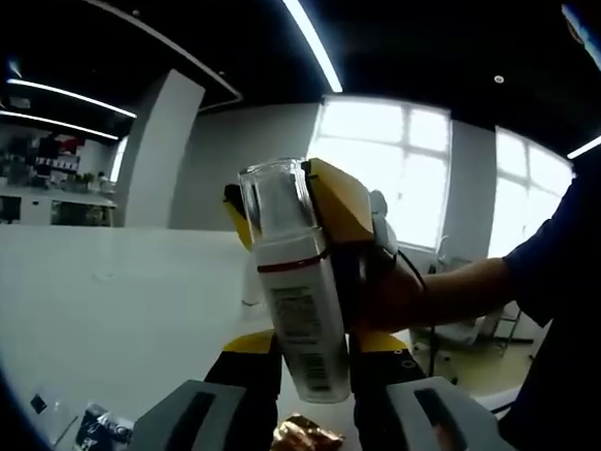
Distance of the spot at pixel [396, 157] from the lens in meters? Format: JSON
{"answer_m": 2.27}
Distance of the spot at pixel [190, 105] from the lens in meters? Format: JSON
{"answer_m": 2.43}
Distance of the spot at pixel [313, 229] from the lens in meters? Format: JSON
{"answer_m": 0.08}
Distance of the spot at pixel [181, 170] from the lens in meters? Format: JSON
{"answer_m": 3.41}
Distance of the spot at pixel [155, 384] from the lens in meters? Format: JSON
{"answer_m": 0.14}
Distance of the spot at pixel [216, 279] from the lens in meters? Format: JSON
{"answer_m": 0.53}
